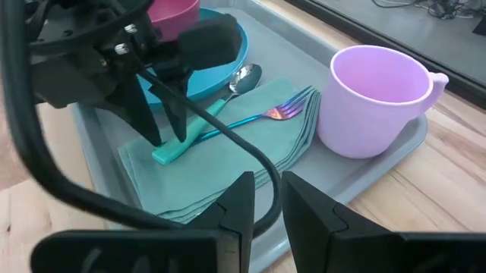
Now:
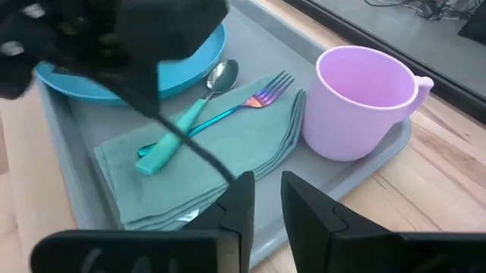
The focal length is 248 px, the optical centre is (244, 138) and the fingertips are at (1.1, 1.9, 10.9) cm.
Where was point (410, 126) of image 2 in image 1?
[426, 123]
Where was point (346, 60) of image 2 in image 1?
[360, 58]
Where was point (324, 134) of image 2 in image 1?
[340, 132]
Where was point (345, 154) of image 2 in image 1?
[361, 151]
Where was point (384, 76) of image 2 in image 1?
[398, 73]
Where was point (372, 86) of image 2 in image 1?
[386, 84]
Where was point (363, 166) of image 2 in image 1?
[379, 163]
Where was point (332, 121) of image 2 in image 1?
[348, 118]
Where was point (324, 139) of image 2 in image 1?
[340, 136]
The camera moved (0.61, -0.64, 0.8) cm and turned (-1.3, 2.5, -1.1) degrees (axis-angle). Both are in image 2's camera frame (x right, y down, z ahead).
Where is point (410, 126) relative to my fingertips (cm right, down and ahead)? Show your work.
Match in image 1: (426, 123)
Lens distortion: small
With the camera's turn undone = (426, 123) rotated by (1.3, -2.5, 1.1) degrees = (410, 121)
Shift in y = 121 - 126 = -5 px, too small to triangulate
Depth ≈ 29.0 cm
Right of the camera ≈ 19.7 cm
Down from the camera ≈ -1.4 cm
From the fingertips = (right, down, depth) - fingertips = (19.7, -1.4, 29.0) - (1.1, 1.9, 10.9) = (18.6, -3.3, 18.1) cm
Is that point where the fingertips would close? no
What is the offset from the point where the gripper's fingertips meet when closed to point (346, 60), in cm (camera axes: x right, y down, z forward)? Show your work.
Match in image 1: (360, 58)
Lens distortion: small
With the camera's turn undone = (360, 58) rotated by (1.3, -2.5, 1.1) degrees = (349, 55)
Shift in y = 55 - 60 = -5 px, too small to triangulate
Depth ≈ 24.5 cm
Right of the camera ≈ 10.2 cm
Down from the camera ≈ -7.8 cm
From the fingertips = (right, down, depth) - fingertips = (10.2, -7.8, 24.5) - (1.1, 1.9, 10.9) = (9.1, -9.7, 13.6) cm
Is that point where the fingertips would close? no
